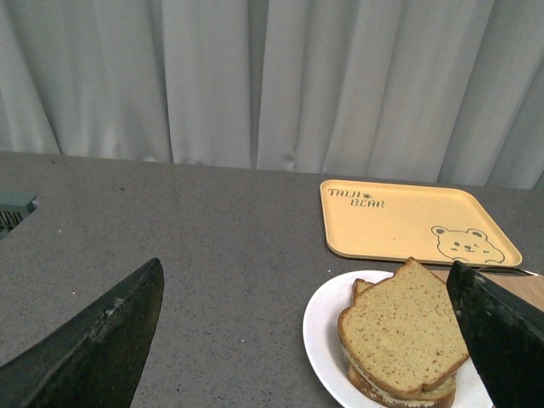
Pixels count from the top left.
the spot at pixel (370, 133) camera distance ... 69.2 cm
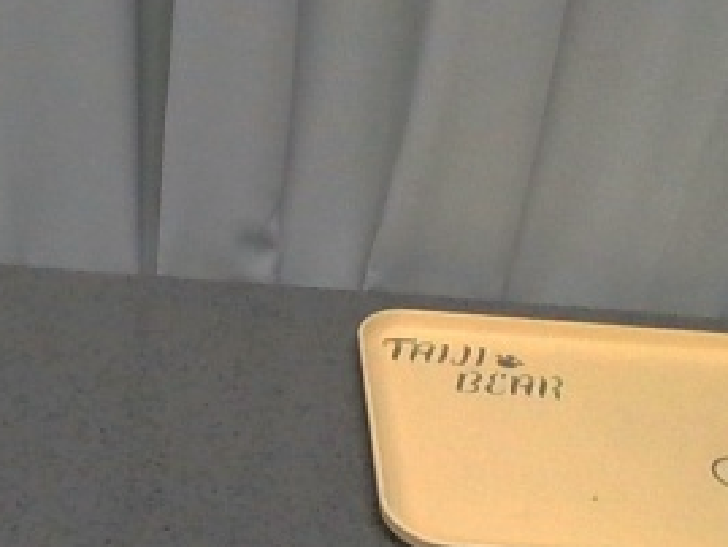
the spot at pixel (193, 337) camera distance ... 67.7 cm
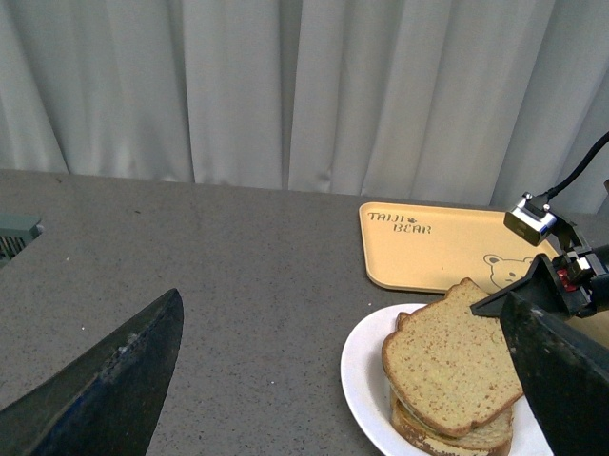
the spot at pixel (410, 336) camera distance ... 36.3 cm
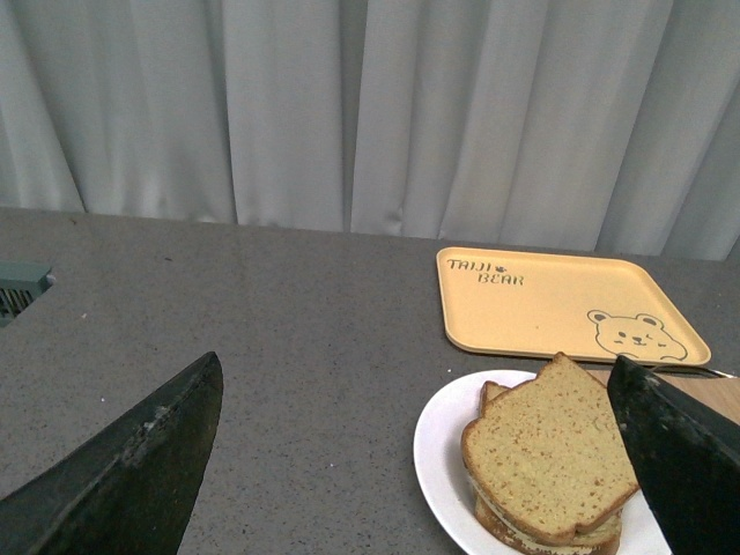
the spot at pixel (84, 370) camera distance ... 47.0 cm
